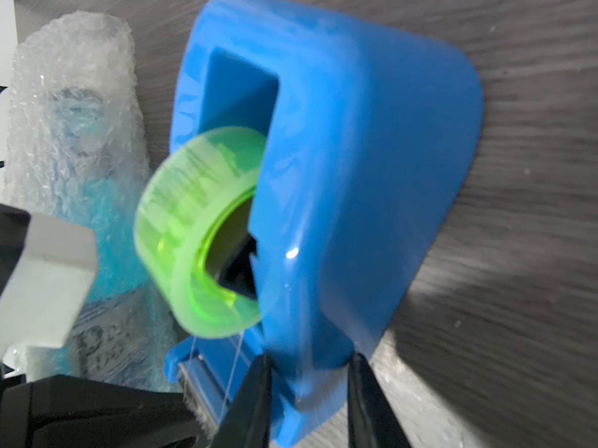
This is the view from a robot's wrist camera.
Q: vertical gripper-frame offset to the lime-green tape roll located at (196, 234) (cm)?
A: 4.6 cm up.
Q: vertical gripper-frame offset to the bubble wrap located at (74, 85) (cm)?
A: 4.9 cm up.
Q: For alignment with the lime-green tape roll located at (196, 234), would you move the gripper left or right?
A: Going by the photo, left.
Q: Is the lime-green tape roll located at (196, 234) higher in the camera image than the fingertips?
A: Yes.
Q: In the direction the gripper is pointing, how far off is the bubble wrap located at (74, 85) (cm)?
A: 11.9 cm from the fingertips.
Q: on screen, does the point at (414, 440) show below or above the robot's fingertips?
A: The point at (414, 440) appears below the robot's fingertips in the image.
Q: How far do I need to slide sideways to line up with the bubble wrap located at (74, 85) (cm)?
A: Roughly 13.3 cm to the left for the bubble wrap located at (74, 85).
